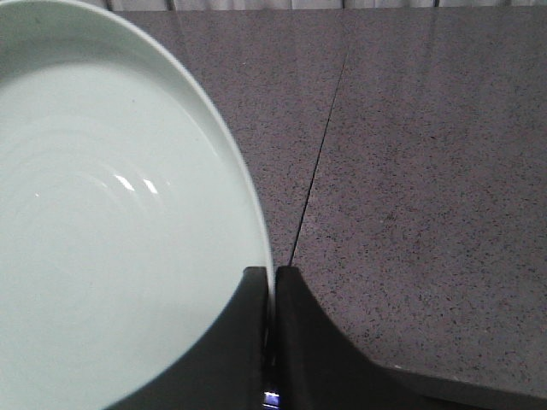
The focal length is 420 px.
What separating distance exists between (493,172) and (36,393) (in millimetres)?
428

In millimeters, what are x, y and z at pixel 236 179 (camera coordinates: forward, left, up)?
(141, 12, 4)

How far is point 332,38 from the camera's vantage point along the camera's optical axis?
0.684 metres

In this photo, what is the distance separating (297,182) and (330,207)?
5.1 cm

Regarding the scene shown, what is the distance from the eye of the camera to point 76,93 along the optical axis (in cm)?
15.2

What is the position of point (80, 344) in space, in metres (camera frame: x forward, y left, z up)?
(0.149, 0.067, -0.054)

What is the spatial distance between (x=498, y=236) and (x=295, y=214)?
18.4 cm

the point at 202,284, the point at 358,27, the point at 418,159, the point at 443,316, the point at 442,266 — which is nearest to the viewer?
the point at 202,284

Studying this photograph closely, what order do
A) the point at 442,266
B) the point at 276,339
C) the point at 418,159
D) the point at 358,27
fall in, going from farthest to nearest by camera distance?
the point at 358,27 → the point at 418,159 → the point at 442,266 → the point at 276,339

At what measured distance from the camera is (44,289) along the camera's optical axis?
152 mm

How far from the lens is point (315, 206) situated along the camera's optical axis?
428 millimetres

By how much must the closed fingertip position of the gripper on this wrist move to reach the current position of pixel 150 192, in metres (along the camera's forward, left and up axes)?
(0.026, 0.042, 0.029)

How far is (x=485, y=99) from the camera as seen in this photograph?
0.523 metres

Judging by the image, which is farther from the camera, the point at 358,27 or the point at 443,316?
the point at 358,27

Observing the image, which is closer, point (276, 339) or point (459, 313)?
point (276, 339)

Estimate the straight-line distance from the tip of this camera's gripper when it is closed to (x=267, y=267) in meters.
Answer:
0.010

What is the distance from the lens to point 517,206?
15.70 inches

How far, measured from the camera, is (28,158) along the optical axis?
154 millimetres

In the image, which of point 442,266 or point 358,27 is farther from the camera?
point 358,27

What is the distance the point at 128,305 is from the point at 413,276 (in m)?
0.272

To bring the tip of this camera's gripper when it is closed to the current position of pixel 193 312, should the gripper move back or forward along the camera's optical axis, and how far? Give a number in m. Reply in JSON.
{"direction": "forward", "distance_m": 0.022}

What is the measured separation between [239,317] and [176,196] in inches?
2.67

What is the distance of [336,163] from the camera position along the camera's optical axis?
0.469 meters

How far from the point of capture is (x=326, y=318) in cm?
8.9

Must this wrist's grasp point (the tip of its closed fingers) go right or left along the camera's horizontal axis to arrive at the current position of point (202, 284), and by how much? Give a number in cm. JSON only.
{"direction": "left", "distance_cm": 2.4}

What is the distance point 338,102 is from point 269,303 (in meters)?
0.479

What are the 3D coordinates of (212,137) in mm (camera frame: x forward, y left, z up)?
(144, 21, 18)
